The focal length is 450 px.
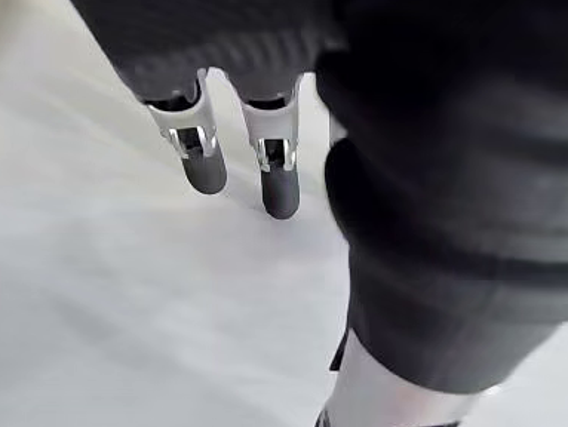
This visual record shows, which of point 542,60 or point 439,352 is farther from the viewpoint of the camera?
point 439,352

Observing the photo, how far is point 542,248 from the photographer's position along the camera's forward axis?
59 mm

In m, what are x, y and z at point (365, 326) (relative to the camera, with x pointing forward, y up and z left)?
(0.077, -0.020, -0.015)

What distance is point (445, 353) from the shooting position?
0.226 feet

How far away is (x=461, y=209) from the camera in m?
0.059

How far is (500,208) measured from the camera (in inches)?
2.25

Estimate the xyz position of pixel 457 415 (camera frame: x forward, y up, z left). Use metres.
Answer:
(0.079, -0.039, -0.033)

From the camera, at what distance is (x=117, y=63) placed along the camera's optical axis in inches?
3.90

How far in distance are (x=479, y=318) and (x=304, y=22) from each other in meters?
0.053

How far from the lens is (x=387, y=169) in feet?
0.207

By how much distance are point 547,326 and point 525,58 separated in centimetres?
4.2

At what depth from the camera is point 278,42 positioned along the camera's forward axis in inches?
3.11

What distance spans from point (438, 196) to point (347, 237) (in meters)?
0.020

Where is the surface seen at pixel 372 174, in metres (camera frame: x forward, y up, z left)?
(0.066, 0.006, -0.013)

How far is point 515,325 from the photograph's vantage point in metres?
0.066

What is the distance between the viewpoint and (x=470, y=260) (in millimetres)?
62

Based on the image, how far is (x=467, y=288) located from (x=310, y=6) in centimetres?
4.7

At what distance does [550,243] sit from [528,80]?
2.4 cm

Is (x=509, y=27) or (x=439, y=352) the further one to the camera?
(x=439, y=352)
